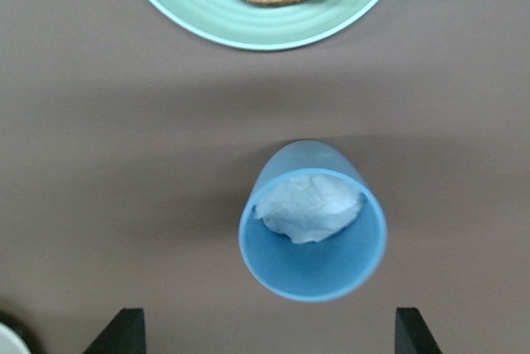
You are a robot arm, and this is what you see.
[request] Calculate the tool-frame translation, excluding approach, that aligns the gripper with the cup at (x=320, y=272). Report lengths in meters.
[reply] Right by 0.023 meters, down by 0.024 meters.
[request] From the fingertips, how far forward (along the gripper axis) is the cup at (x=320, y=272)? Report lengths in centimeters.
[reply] 11.5 centimeters.
